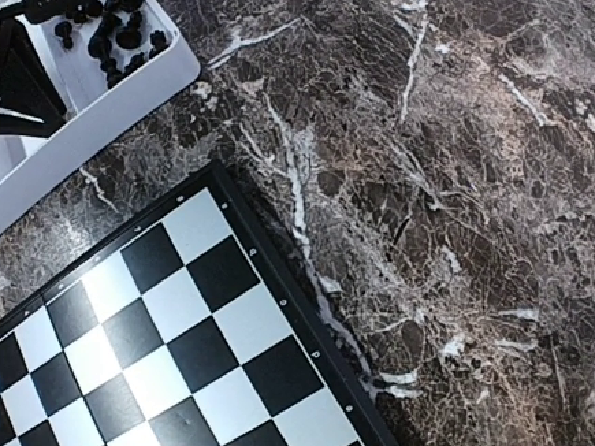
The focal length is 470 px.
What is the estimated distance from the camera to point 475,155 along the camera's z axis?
25.8cm

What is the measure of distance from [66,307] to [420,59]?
0.27 meters

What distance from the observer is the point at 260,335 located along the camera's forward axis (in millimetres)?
234

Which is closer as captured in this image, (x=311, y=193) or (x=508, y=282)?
(x=508, y=282)

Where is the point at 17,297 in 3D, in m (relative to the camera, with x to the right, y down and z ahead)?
(-0.197, 0.051, 0.286)

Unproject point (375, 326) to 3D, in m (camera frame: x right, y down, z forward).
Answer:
(0.042, 0.054, 0.242)

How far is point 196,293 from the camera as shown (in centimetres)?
24.7

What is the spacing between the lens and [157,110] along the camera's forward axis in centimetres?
30.5

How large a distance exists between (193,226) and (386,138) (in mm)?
122

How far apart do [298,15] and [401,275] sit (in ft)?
0.62

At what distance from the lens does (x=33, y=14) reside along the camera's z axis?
219mm

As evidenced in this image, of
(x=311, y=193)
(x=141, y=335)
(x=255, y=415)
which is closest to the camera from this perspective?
(x=255, y=415)

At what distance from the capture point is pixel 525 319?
229 mm

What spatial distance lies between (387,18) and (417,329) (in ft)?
0.66

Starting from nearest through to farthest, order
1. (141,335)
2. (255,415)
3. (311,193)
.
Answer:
(255,415), (141,335), (311,193)

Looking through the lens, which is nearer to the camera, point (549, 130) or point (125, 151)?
point (549, 130)

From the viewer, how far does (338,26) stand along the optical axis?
0.30 meters

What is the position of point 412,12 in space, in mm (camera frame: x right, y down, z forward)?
(79, -142, 292)

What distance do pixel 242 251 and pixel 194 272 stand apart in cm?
2.9

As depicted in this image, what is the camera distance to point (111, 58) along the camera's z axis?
0.31 meters

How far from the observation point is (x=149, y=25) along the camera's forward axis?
323 millimetres

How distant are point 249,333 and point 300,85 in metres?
0.16
